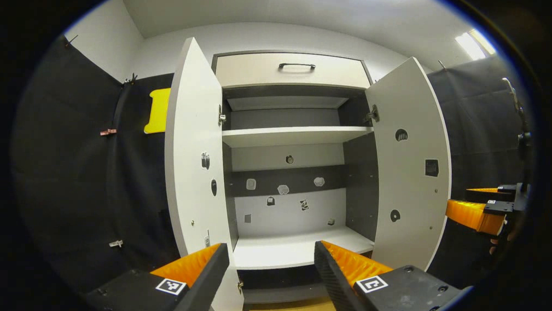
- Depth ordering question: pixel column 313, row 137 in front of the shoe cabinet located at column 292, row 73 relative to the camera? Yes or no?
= no
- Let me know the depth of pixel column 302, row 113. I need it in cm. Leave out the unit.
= 22.7
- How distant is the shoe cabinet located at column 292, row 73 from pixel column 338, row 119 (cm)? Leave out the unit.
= 11.5
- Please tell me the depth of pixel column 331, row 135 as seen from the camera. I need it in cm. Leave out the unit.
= 16.4
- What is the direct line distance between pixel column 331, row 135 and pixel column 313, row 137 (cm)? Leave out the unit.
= 1.8
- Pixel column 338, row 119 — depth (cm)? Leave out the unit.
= 22.6
